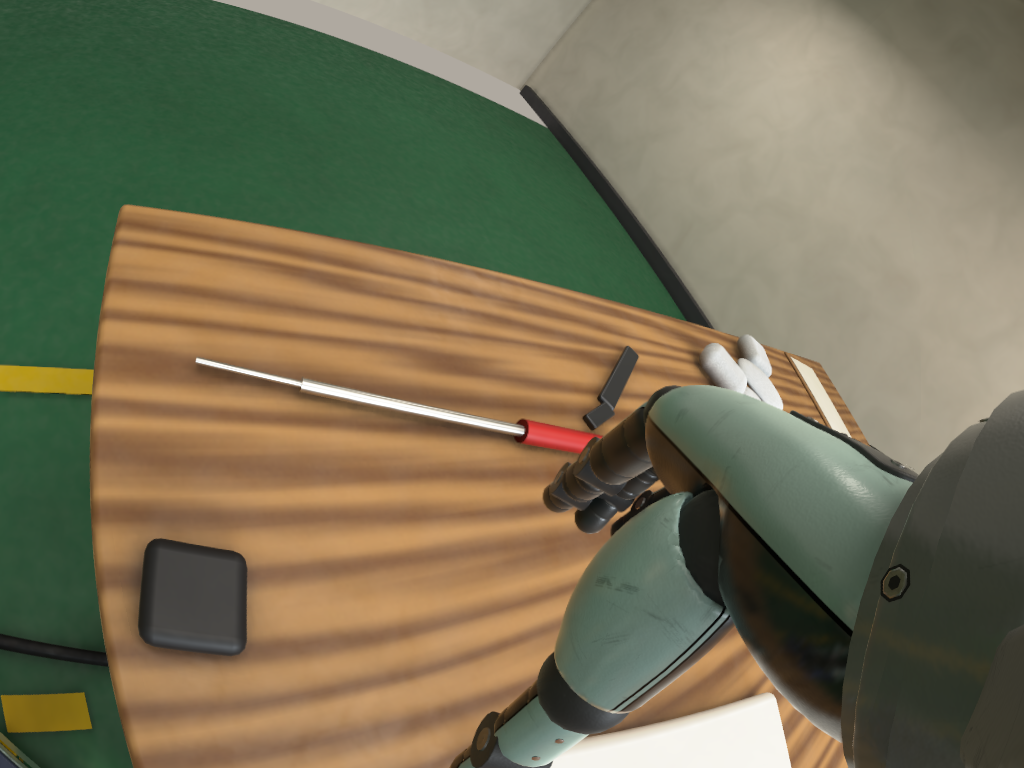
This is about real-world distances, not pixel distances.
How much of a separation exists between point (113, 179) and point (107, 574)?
5.573 ft

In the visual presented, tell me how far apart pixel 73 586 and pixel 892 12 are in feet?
15.898

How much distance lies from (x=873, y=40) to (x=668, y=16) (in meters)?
1.891

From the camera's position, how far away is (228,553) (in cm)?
28.4

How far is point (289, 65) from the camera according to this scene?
243.8 cm

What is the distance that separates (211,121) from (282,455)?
210.8 centimetres

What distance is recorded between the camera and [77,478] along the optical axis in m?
0.825

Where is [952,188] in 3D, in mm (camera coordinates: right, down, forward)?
(2644, -1173, 2178)

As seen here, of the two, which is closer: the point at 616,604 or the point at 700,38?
the point at 616,604

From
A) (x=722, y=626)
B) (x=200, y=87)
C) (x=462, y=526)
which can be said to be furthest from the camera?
(x=200, y=87)

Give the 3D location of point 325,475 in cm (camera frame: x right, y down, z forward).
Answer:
(-14.6, 7.1, 38.5)

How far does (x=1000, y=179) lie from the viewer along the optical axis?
192.8cm

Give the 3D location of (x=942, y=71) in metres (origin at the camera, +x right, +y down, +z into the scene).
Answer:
(2.766, -2.008, 2.093)

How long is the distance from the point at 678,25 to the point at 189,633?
494.8 cm

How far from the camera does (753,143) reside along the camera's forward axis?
319.8 cm

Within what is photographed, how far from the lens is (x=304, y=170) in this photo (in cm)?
193.1

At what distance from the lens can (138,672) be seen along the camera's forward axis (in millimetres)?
218

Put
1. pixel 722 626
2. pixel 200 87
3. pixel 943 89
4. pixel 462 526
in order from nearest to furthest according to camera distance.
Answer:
1. pixel 722 626
2. pixel 462 526
3. pixel 200 87
4. pixel 943 89

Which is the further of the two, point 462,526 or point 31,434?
point 31,434

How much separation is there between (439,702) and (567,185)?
3.913 metres

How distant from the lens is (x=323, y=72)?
261.9cm

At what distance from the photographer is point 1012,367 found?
1.951 meters

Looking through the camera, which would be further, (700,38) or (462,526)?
(700,38)
